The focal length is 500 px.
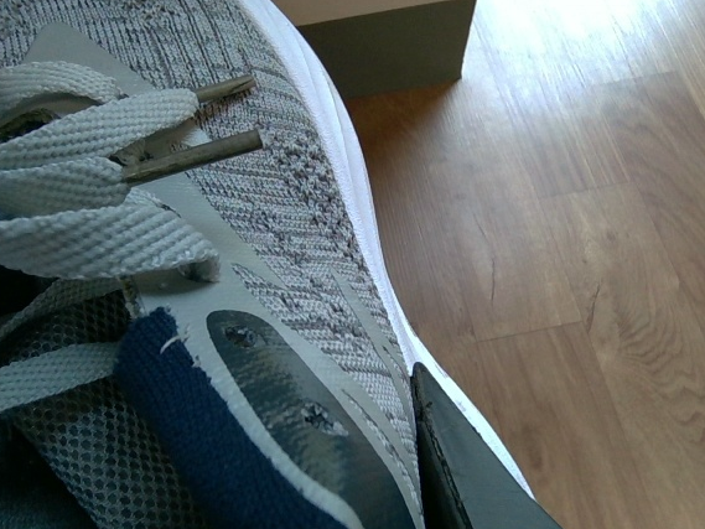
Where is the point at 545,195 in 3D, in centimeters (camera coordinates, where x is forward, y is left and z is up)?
(55.6, -21.9, 7.9)

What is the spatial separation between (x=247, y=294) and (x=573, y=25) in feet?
2.377

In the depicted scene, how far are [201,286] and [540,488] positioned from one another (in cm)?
47.1

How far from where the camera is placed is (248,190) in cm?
9.1

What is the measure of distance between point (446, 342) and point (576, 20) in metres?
0.476

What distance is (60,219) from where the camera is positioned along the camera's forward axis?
0.066 metres

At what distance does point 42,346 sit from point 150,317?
2.2 centimetres

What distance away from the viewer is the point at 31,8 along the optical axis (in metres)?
0.110

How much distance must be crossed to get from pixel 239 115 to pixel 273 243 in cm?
3.0

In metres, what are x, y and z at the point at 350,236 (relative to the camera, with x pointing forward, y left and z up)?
(0.100, 0.000, 0.006)

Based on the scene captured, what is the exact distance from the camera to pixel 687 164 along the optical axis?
562 mm

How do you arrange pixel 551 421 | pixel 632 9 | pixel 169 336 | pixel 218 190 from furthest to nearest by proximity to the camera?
pixel 632 9 → pixel 551 421 → pixel 218 190 → pixel 169 336

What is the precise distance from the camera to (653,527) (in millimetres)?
434

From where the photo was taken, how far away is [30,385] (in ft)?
0.238

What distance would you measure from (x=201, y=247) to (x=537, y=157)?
566 millimetres

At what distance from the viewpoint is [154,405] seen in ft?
0.211

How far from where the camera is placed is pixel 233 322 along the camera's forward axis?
7.0 centimetres

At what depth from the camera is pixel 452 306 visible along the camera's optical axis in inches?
20.29

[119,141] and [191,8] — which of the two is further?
[191,8]

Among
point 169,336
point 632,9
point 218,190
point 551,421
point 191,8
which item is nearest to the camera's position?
point 169,336

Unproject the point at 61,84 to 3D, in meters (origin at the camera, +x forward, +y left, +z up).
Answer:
(0.087, 0.051, 0.032)

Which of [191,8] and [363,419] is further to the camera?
[191,8]
